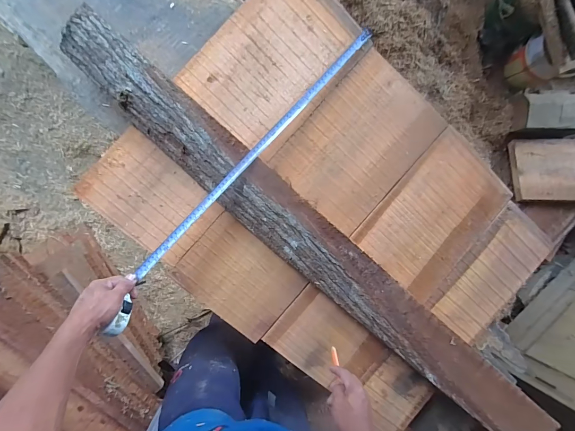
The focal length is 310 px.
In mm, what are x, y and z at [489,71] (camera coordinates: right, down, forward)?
(740, -525, 1149)

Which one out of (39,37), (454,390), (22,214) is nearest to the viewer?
(39,37)

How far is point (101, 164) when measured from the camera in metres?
0.597

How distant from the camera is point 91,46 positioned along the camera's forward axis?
56.2 cm

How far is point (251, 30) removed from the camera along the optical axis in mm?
626

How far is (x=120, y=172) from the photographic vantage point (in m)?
0.603

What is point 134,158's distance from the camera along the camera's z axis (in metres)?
0.607

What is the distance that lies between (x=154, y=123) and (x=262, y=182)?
9.15 inches

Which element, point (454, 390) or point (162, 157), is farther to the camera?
point (454, 390)

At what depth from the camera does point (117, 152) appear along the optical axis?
60.3 cm

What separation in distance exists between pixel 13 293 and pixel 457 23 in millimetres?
1635

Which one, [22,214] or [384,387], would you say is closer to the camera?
[384,387]

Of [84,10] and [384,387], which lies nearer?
[84,10]

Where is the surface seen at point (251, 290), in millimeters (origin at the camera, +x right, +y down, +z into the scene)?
(-78, 163, 653)

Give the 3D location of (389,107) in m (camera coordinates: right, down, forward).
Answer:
(0.222, -0.233, 0.674)

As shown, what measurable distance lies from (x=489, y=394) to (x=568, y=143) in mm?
1019

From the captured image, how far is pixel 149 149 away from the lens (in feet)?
2.001

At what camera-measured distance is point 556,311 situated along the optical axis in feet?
3.448

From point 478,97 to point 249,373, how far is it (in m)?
1.205

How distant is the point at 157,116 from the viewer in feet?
1.915

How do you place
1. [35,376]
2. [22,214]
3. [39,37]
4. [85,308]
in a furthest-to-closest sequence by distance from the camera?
[22,214] → [39,37] → [85,308] → [35,376]

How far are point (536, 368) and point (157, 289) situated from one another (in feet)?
4.250

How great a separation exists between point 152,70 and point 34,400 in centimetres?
53.2
